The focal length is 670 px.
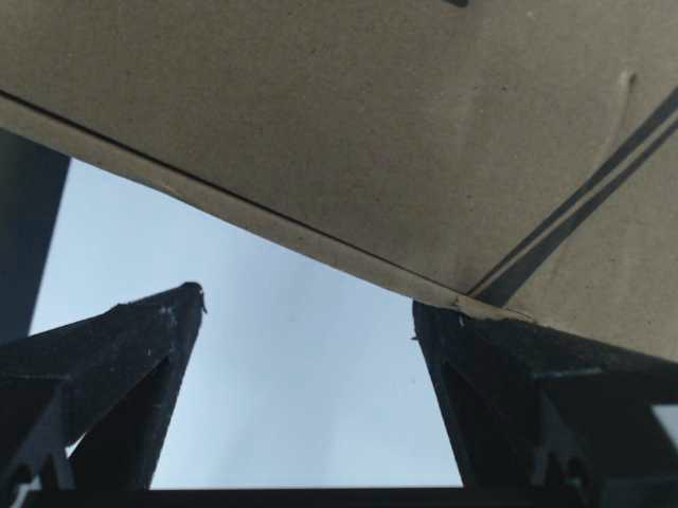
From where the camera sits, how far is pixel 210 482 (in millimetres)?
248

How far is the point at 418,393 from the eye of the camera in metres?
0.234

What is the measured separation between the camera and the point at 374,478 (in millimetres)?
239

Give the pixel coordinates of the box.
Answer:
(371, 127)

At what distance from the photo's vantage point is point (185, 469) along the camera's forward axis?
249 millimetres
